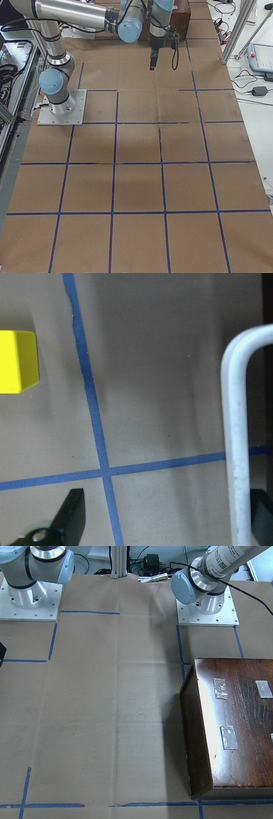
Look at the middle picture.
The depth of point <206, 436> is 28.6cm.
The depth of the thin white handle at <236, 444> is 13.4cm.
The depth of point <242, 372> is 13.1cm.
